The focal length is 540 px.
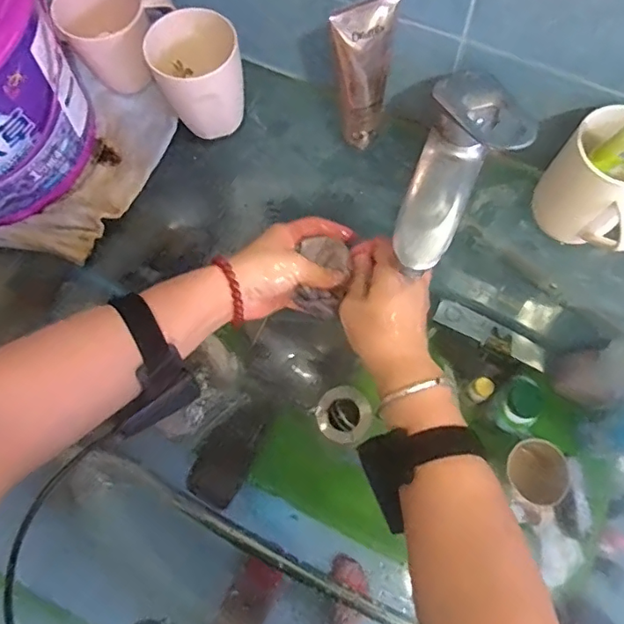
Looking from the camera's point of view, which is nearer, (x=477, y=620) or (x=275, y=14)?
(x=477, y=620)

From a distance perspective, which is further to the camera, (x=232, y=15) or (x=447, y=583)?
(x=232, y=15)

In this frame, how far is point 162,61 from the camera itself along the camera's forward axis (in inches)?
18.59

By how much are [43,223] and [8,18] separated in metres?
0.186

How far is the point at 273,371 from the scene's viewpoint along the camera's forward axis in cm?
59.7

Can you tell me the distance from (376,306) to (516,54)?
229 mm

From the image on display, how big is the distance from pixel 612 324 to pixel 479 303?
1.153 ft

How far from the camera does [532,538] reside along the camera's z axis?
725 millimetres

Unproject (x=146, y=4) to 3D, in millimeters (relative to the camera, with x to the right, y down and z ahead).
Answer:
(-149, -279, 465)

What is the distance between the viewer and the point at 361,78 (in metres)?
0.435

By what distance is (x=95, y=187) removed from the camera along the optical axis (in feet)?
1.682

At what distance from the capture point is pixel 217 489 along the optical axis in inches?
32.25

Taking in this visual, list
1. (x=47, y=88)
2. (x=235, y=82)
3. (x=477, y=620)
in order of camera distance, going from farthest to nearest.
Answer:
(x=235, y=82)
(x=47, y=88)
(x=477, y=620)

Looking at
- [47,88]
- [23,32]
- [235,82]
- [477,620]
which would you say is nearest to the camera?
[477,620]

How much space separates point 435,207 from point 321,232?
0.444 feet

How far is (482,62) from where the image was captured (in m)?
0.421

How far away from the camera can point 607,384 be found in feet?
2.437

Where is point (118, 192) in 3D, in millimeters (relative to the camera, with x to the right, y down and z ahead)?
(-183, -116, 512)

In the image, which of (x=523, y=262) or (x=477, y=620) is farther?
(x=523, y=262)

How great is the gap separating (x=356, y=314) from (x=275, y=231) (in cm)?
11.8

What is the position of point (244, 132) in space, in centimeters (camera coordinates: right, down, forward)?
(-6.7, -18.3, 52.9)

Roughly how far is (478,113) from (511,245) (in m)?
0.148

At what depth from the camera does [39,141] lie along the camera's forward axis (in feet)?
1.463
